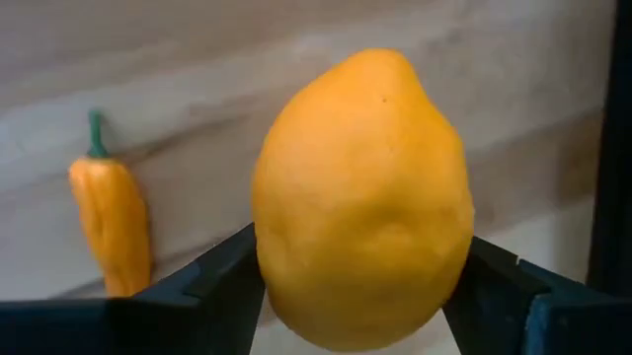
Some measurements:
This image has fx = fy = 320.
From the end effector fingertips to the small pepper @ (113,210) it is 73 mm.
